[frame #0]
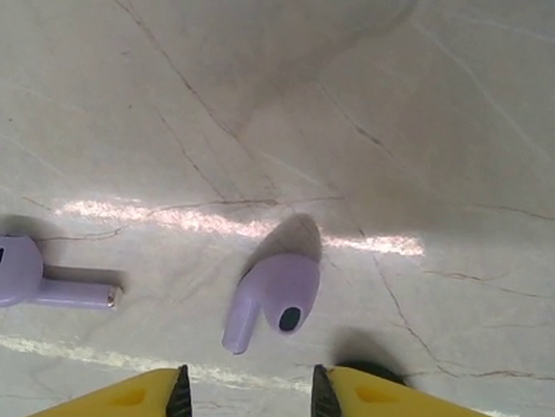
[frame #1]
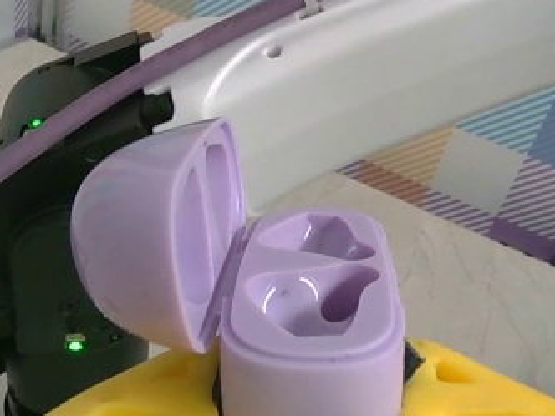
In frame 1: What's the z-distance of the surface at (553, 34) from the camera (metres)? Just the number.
0.206

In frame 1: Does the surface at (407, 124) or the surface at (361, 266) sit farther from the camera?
surface at (407, 124)

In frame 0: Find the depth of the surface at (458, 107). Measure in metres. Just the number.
0.098

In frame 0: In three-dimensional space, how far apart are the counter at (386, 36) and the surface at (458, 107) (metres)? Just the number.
0.018

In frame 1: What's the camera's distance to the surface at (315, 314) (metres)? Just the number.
0.078

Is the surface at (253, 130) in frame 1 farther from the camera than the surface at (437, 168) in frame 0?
Yep

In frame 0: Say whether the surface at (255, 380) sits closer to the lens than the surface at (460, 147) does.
Nope

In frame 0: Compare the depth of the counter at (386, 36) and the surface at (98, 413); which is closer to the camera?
surface at (98, 413)

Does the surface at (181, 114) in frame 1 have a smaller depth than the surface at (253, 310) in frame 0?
Nope

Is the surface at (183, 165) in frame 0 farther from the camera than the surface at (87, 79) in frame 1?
Nope

